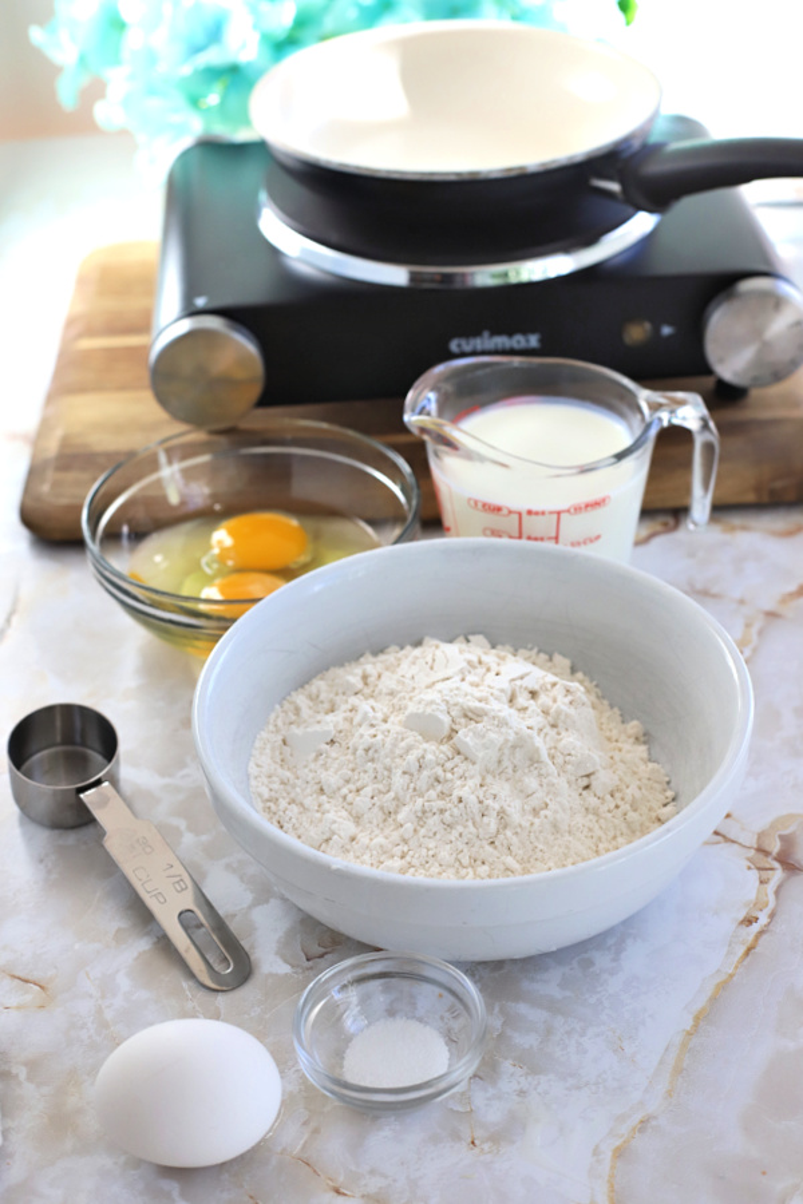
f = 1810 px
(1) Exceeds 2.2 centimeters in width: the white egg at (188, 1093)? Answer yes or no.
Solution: Yes.
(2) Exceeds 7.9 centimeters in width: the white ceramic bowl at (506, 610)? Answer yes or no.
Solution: Yes.
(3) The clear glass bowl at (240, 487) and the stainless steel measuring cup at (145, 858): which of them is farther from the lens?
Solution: The clear glass bowl.
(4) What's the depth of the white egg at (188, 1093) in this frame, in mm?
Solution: 532 millimeters.
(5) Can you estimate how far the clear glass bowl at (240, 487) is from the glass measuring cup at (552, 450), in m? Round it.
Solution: 0.15 meters.
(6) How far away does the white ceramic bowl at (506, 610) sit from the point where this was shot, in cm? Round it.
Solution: 67 centimeters.
